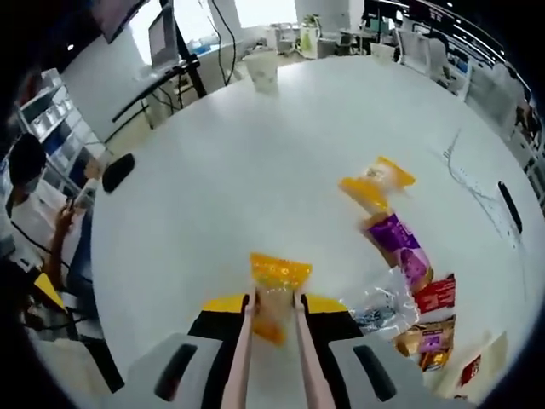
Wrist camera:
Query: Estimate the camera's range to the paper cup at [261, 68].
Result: 0.286 metres
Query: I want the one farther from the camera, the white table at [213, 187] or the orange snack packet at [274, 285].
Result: the white table
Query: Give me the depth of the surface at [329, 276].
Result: 0.142 metres
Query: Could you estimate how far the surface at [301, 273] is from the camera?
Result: 0.122 metres
